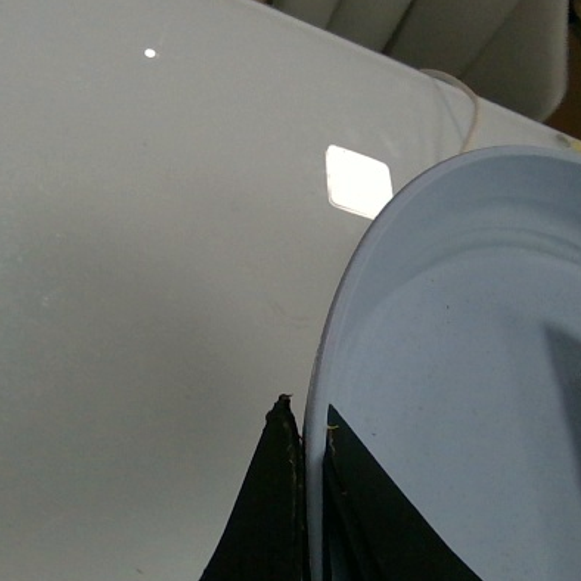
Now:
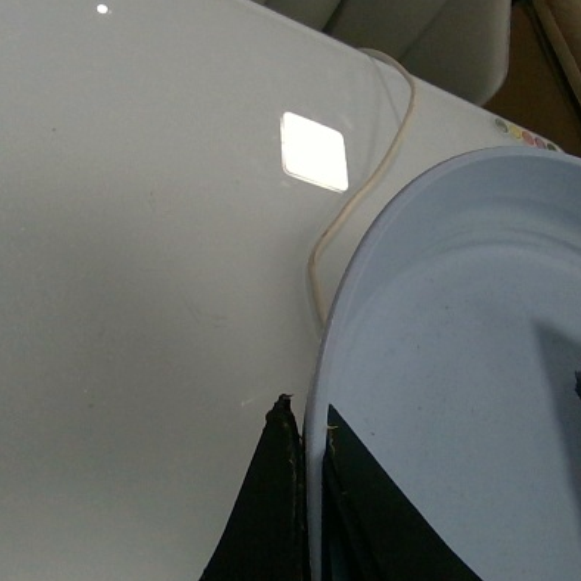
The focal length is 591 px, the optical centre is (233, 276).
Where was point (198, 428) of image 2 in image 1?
hidden
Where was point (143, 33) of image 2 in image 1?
[220, 56]
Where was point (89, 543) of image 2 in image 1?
[192, 525]
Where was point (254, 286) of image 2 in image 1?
[334, 290]
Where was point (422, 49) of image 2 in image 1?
[479, 69]
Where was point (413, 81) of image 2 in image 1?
[476, 99]
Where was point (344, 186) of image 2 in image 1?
hidden
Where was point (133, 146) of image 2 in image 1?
[216, 159]
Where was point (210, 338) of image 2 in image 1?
[295, 337]
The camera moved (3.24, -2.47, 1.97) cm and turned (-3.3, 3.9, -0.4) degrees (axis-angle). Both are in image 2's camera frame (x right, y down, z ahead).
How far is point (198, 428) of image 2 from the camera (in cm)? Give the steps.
Match in image 1: hidden, so can't triangulate
Estimated depth ≈ 39.0 cm
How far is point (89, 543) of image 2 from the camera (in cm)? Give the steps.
Match in image 1: (192, 525)
Lens distortion: small
With the camera's turn undone = (192, 525) rotated by (3.3, -3.9, 0.4) degrees = (151, 487)
Shift in x = 151 − 89 = 62 px
Pixels from centre = 151 − 233 = -82 px
Depth = (focal length × move right − pixels from centre × move ahead) ÷ shift = (591 × 3.24 − (-82) × 1.97) ÷ 62 = (1914.84 − (-161.54)) ÷ 62 = 2076.38 ÷ 62 = 33.5 cm
